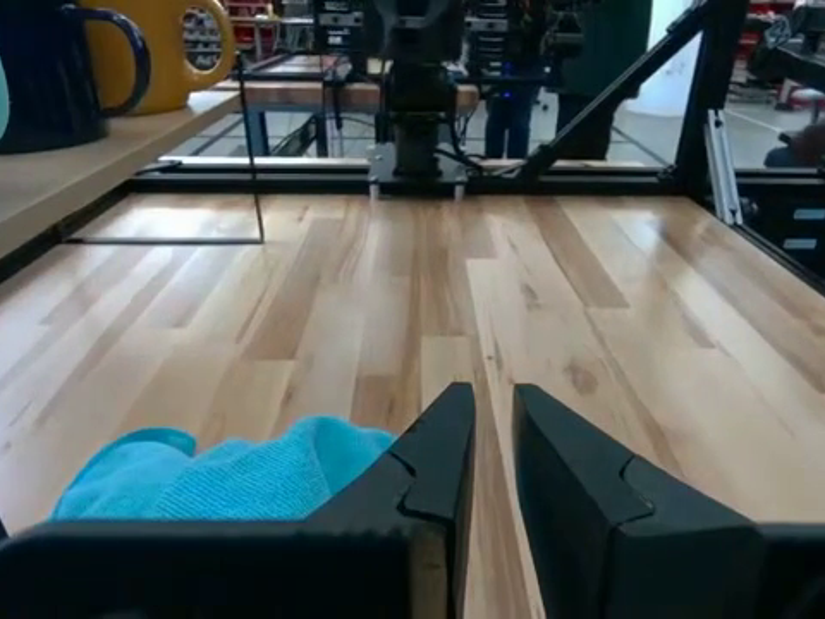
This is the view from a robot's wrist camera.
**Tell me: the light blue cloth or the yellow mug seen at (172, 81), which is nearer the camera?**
the light blue cloth

